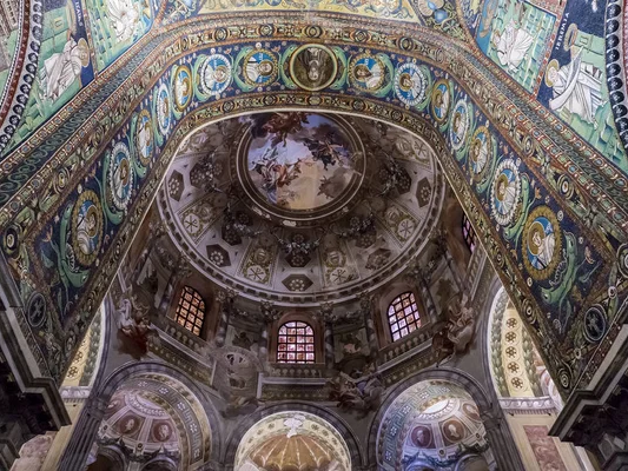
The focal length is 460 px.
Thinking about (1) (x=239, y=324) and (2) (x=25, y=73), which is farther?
(1) (x=239, y=324)

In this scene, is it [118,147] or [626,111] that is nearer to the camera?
[626,111]

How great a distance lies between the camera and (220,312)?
17326 millimetres

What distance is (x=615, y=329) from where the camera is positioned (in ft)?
17.5

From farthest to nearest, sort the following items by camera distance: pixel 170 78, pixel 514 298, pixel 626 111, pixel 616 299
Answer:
1. pixel 170 78
2. pixel 514 298
3. pixel 626 111
4. pixel 616 299

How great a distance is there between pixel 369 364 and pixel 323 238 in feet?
21.1

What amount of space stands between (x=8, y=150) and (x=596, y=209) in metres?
7.86

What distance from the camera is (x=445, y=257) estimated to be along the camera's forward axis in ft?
54.1

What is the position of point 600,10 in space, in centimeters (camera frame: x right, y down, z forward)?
(429, -338, 700)

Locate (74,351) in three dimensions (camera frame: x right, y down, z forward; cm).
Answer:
(-340, 165, 648)

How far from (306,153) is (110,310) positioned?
1056 cm

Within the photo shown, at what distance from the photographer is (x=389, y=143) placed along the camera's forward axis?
18.7m

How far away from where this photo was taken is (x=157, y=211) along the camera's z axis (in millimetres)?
16425

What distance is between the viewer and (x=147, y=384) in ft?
45.1

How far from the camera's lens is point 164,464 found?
49.0 feet

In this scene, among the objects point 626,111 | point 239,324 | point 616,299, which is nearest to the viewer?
point 616,299

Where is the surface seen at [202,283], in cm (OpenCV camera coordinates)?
(-437, 186, 1792)

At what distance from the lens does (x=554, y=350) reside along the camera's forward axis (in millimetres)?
6662

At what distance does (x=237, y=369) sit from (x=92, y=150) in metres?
10.5

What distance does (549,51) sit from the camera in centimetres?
805

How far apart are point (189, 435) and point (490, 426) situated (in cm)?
863

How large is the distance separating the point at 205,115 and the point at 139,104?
2.94 metres

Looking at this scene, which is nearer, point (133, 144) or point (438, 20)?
point (133, 144)
